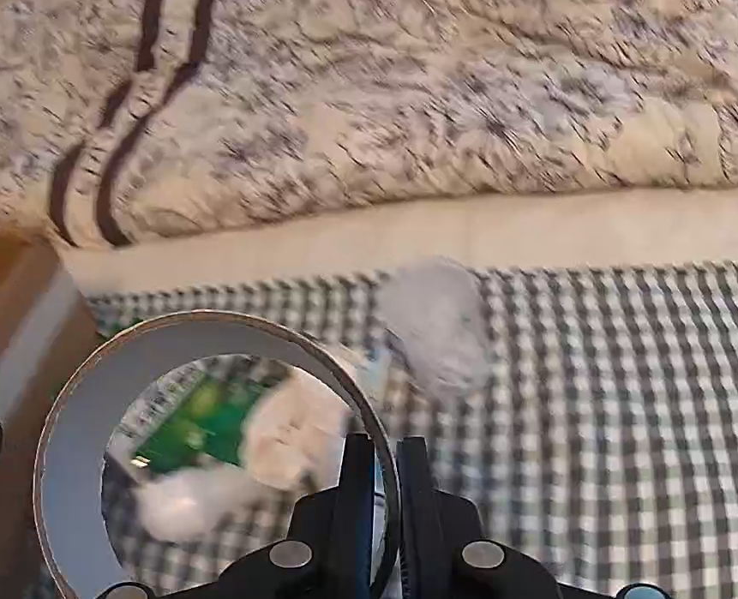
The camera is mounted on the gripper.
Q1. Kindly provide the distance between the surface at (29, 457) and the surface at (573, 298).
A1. Around 17.1 inches

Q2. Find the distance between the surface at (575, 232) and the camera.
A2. Around 18.1 inches

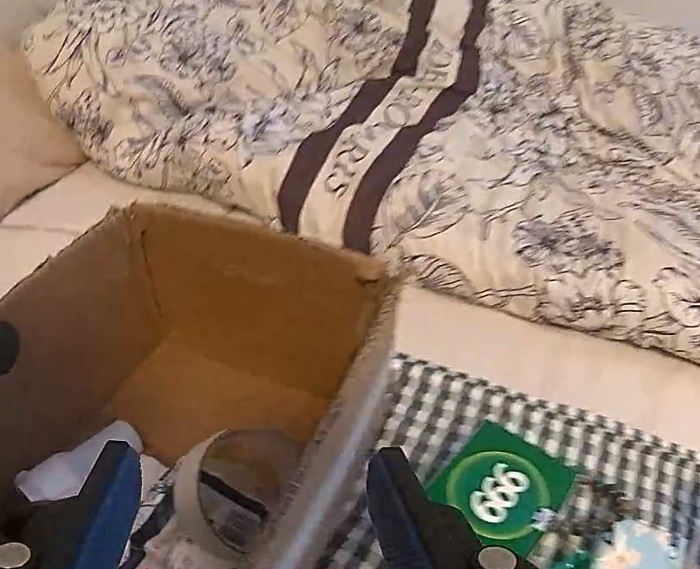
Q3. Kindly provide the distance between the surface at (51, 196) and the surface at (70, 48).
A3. Around 9.7 inches

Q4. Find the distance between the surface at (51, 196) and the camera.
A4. Around 27.7 inches

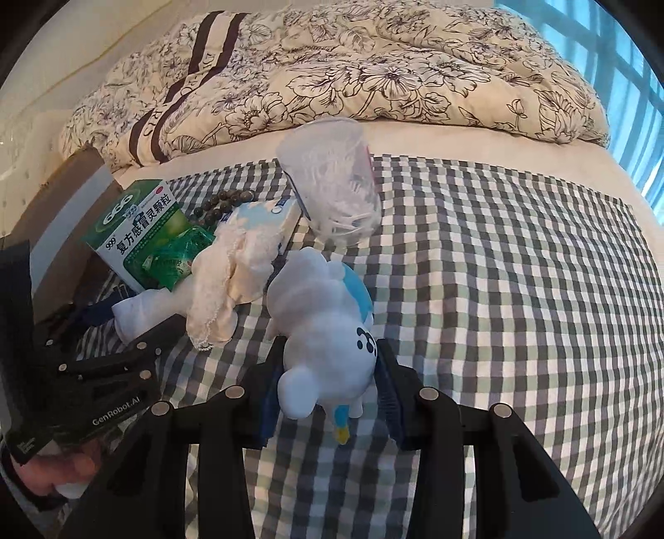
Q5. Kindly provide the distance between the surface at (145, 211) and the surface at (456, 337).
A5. Around 10.5 inches

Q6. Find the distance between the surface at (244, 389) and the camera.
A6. Around 3.0 inches

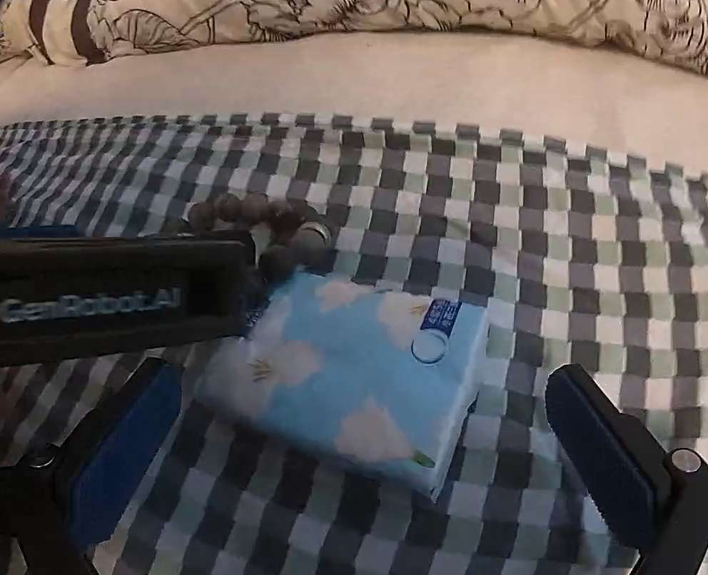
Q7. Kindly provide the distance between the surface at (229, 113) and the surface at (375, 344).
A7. Around 6.2 inches

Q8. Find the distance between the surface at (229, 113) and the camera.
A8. Around 8.3 inches

